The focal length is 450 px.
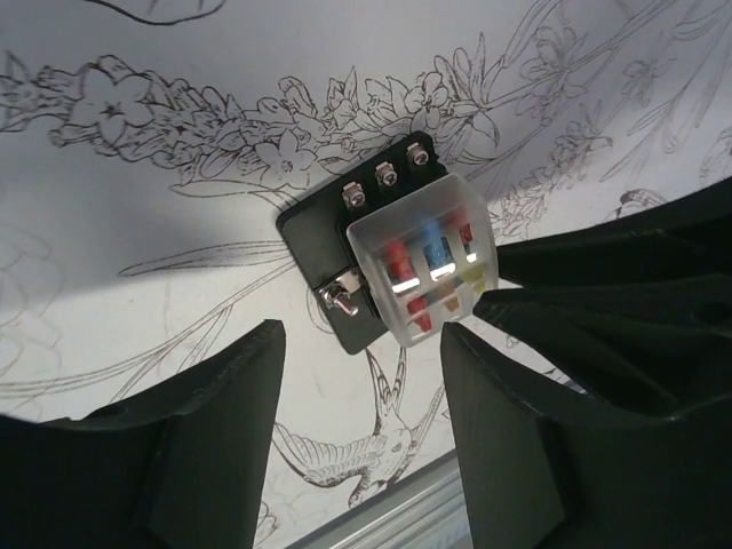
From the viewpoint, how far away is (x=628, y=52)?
0.223 m

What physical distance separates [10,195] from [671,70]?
0.314m

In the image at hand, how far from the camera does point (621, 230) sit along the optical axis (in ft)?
0.547

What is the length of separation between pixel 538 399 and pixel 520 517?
0.020 meters

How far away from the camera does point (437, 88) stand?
0.173m

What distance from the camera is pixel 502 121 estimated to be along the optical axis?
0.200m

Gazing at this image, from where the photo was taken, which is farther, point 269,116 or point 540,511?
point 269,116

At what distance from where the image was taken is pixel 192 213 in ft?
0.477

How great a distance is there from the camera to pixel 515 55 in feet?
0.608

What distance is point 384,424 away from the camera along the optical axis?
0.892ft

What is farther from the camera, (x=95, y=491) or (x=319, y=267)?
(x=319, y=267)

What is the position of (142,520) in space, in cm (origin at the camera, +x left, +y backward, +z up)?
(3.0, -6.0, -3.3)

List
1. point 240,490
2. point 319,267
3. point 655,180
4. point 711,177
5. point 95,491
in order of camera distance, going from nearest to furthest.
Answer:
point 95,491
point 240,490
point 319,267
point 655,180
point 711,177

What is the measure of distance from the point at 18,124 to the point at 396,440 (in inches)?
9.96

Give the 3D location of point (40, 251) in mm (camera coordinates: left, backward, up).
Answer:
(94, -127, 7)

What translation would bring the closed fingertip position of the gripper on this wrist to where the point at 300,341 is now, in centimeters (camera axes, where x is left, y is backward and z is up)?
(2.3, -5.0, -1.1)

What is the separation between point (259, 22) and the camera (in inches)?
5.05

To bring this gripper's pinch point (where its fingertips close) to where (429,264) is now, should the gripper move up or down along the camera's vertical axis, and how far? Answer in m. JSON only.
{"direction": "up", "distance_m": 0.022}

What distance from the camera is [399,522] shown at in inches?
14.02

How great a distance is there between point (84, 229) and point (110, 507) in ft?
0.334

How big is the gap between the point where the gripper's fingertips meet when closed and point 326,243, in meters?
0.040

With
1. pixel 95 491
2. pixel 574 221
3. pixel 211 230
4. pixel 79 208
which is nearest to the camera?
pixel 95 491

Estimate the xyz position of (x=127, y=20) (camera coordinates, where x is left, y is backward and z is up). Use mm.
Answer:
(61, -112, 65)

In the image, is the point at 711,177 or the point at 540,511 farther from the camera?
the point at 711,177

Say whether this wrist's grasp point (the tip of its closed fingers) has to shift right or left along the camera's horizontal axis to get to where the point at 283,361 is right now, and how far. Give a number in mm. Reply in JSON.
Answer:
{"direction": "left", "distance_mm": 21}

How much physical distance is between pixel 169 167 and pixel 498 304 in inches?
4.96

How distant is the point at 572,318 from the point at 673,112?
0.197 m
